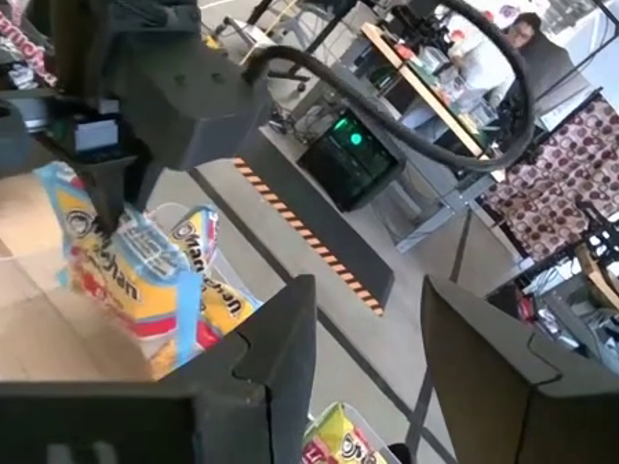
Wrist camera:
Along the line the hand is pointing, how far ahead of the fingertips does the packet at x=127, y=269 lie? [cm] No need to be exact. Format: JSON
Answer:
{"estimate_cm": 14}
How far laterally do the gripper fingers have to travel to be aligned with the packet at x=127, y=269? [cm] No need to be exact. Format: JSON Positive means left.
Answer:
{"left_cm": 13}
